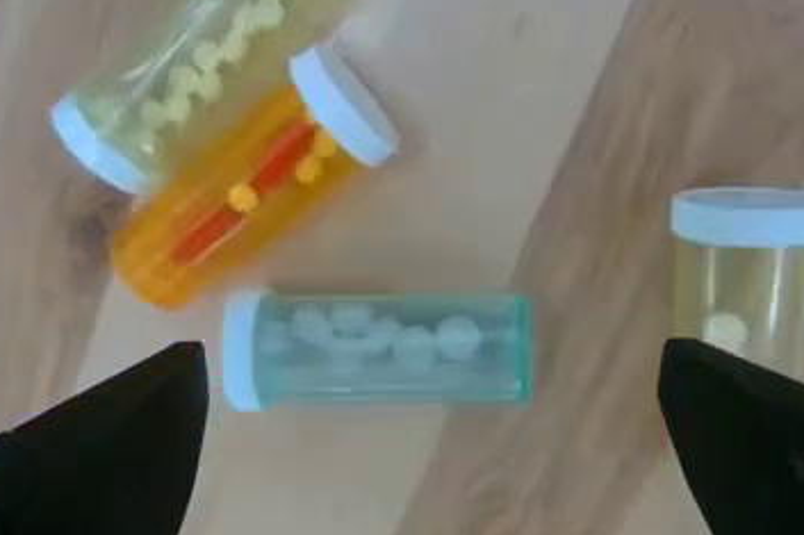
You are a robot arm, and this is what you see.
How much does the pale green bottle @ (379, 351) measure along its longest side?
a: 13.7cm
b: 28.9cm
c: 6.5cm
c
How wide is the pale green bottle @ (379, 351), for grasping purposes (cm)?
2.2cm
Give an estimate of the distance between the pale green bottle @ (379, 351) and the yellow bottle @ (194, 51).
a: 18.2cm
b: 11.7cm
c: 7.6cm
c
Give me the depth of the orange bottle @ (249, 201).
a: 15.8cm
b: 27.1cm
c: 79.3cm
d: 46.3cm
a
